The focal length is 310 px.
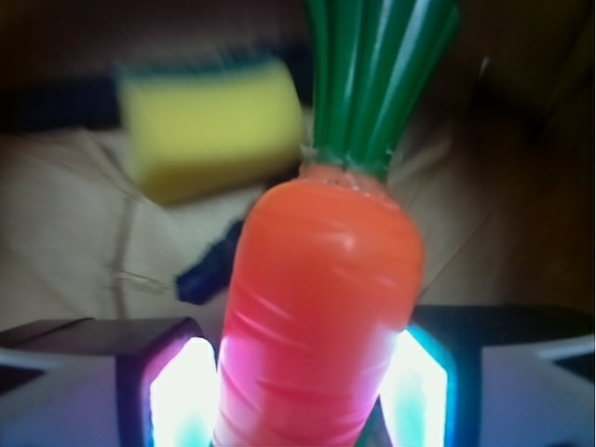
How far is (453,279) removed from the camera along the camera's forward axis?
13.3 cm

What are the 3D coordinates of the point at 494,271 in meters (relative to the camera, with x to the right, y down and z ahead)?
(0.096, 0.020, 0.135)

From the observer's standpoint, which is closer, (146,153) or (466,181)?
(146,153)

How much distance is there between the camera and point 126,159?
0.403 feet

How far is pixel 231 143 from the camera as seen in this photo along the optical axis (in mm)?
96

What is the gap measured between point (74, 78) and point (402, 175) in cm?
14.3

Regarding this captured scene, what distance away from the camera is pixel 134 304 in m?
0.121

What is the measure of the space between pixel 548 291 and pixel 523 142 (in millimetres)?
72

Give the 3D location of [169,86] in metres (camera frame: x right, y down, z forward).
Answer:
(-0.035, -0.044, 0.094)

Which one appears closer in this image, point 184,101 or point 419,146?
point 184,101

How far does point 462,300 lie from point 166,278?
0.128m

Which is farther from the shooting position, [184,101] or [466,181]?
[466,181]

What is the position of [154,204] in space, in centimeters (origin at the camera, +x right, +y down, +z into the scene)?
(-5.3, -1.0, 12.4)

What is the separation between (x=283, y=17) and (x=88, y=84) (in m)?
0.084

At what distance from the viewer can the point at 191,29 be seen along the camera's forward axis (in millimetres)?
118

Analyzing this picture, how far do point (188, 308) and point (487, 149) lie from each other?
149 mm

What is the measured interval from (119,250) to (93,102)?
6.1cm

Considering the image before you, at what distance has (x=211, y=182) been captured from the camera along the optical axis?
4.38 inches

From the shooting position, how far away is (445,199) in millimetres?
134

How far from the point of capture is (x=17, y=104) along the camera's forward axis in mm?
116

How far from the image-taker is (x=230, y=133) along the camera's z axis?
96 millimetres
